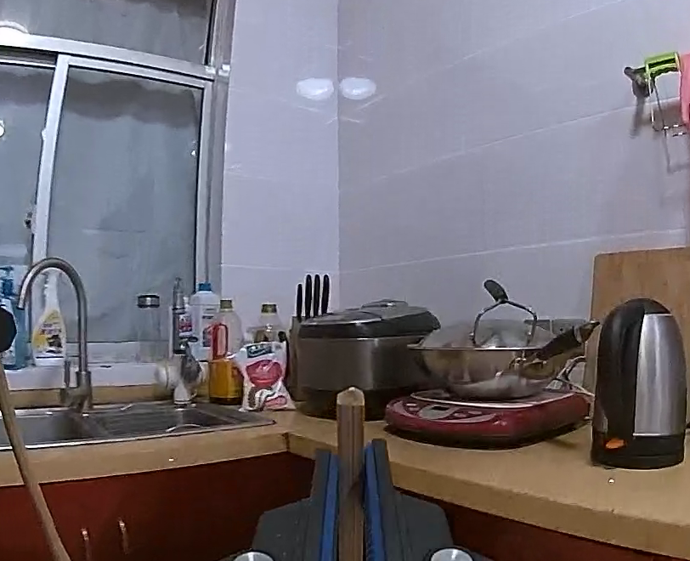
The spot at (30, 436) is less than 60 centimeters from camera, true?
No
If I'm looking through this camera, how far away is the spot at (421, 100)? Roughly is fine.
Somewhere near 156 centimeters.
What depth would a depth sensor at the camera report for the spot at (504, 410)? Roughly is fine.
Maybe 81 centimeters.
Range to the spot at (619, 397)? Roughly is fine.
Around 62 centimeters.
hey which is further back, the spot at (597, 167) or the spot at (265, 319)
Farther: the spot at (265, 319)
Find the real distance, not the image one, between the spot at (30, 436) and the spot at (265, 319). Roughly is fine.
Estimated: 70 centimeters.
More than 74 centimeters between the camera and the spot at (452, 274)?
Yes
